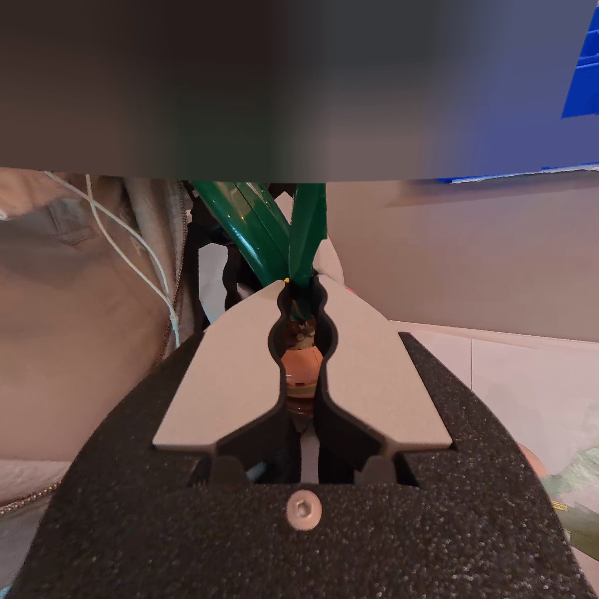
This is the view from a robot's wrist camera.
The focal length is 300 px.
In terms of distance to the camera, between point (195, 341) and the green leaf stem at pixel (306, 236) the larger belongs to the green leaf stem at pixel (306, 236).
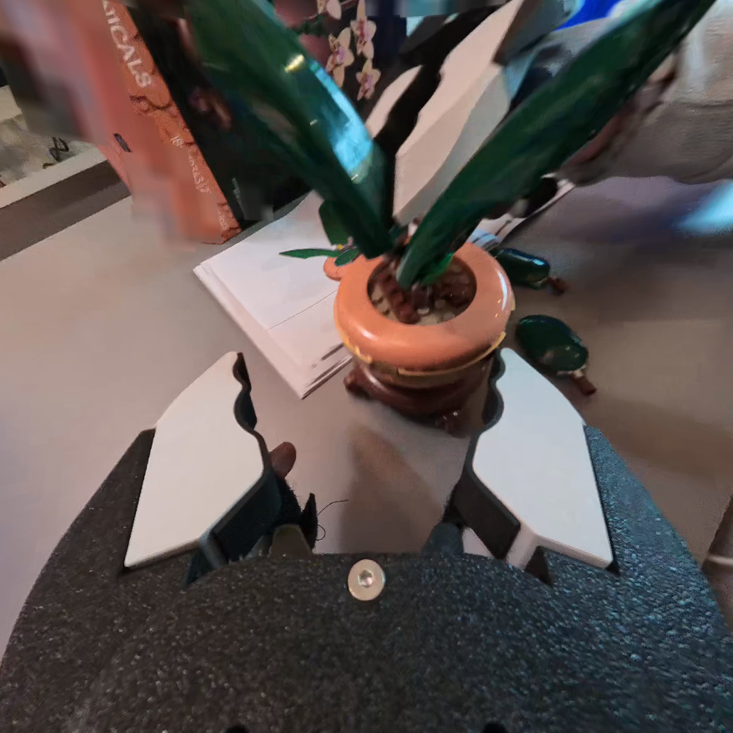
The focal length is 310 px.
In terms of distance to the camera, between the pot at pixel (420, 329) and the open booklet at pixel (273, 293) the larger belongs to the open booklet.
